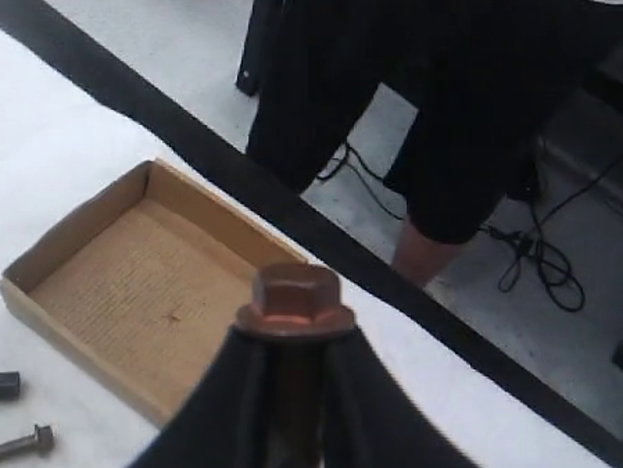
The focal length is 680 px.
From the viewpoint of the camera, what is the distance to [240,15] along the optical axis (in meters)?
1.802

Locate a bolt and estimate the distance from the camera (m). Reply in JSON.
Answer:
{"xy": [294, 299], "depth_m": 0.111}

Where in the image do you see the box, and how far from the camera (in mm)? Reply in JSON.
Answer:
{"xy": [38, 263], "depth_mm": 477}

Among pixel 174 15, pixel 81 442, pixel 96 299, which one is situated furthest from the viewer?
pixel 174 15

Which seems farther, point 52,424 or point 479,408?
point 479,408

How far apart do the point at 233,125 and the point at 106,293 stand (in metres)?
1.115

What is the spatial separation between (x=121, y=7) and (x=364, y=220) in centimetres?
84.5

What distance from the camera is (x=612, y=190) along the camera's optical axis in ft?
5.656

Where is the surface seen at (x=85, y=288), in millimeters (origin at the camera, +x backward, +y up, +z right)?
(-499, -39, -165)

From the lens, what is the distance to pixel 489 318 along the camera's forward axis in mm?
1451

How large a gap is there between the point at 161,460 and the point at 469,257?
1.505m

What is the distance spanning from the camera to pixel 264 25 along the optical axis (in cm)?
151.5

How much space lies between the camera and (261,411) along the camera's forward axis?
98 mm

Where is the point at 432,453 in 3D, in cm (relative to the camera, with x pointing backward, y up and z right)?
(-8.0, -2.5, 1.4)

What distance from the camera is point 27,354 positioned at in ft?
1.524

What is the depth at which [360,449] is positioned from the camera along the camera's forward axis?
0.265 feet

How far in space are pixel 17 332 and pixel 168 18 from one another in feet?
4.661

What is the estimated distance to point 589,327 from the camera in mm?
1504

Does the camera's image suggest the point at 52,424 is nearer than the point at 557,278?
Yes
